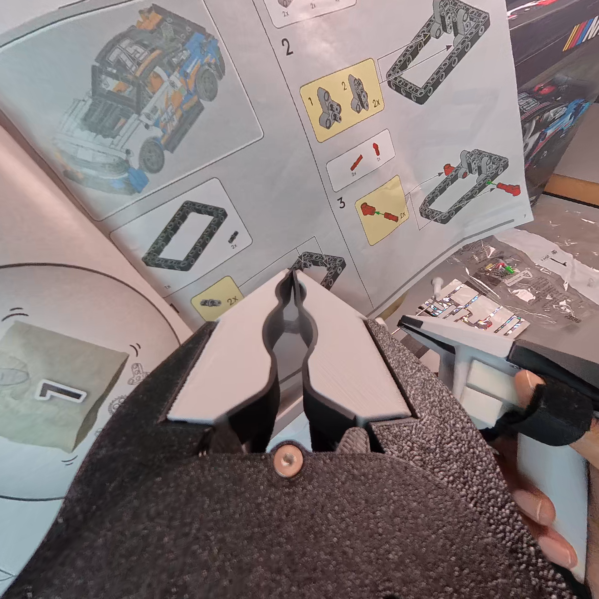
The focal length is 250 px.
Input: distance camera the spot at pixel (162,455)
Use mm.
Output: Roughly 56 millimeters.
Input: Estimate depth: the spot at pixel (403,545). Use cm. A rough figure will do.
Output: Roughly 4 centimeters.
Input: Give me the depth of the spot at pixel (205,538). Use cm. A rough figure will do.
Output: Roughly 4 centimeters.
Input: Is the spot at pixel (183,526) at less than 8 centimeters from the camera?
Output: Yes.
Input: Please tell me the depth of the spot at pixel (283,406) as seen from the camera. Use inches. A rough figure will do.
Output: Roughly 7 inches.
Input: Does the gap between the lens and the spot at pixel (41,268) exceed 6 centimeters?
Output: Yes.
